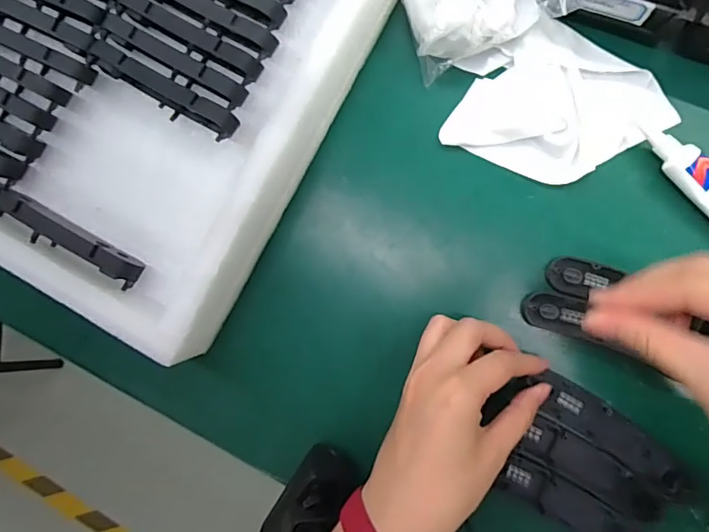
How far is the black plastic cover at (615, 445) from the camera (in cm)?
33.6
